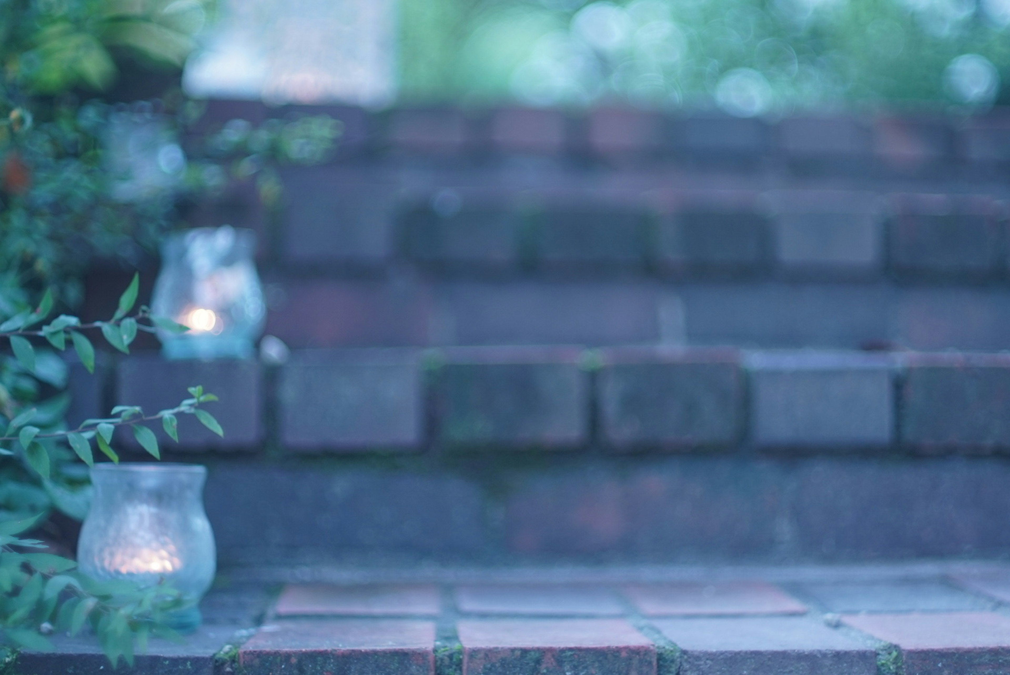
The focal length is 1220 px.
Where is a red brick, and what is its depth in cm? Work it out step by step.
Position in the image: (713, 599)
Edges: (624, 591), (806, 609)
Apparent size = √((806 - 624)² + (609 - 591)²) = 183 px
Real size ≈ 11.7 cm
Distance = focal length × real size / apparent size = 1220 × 11.7 / 183 = 78.0 cm
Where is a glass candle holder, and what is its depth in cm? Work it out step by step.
Position in the image: (151, 532)
Edges: (107, 465), (200, 620)
Apparent size = √((200 - 107)² + (620 - 465)²) = 181 px
Real size ≈ 10.5 cm
Distance = focal length × real size / apparent size = 1220 × 10.5 / 181 = 70.8 cm
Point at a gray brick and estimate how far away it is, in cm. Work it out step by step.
Position in the image: (339, 514)
Edges: (208, 510), (481, 518)
Apparent size = √((481 - 208)² + (518 - 510)²) = 273 px
Real size ≈ 18.7 cm
Distance = focal length × real size / apparent size = 1220 × 18.7 / 273 = 83.6 cm
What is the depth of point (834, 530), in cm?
85.5
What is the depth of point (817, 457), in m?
0.860
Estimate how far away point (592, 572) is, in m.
0.837
